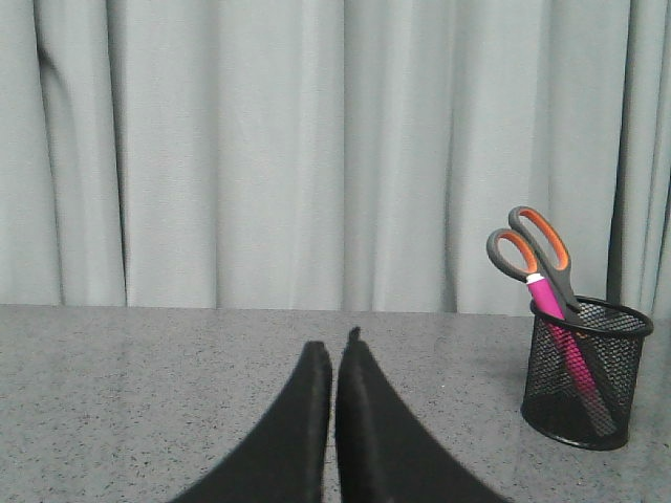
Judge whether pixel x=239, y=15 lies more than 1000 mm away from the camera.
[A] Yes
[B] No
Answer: B
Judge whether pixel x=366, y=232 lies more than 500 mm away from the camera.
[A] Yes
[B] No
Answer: A
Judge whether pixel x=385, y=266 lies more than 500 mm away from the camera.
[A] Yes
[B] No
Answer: A
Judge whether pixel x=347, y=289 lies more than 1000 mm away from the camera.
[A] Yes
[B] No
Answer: B
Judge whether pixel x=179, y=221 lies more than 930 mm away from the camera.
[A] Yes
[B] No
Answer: B
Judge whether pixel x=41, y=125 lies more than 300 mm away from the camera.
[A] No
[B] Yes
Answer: B
